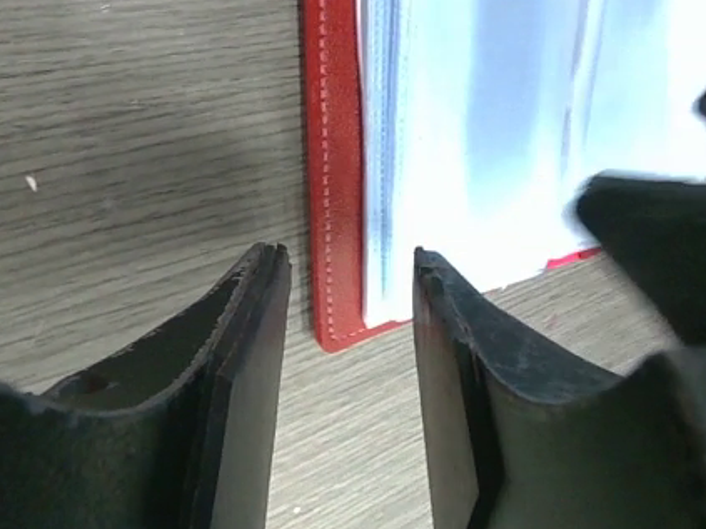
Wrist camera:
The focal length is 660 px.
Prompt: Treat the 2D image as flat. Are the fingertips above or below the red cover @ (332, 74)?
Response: below

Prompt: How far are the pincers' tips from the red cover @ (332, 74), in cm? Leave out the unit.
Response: 4.4

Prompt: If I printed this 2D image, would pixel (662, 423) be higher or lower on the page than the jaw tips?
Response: lower

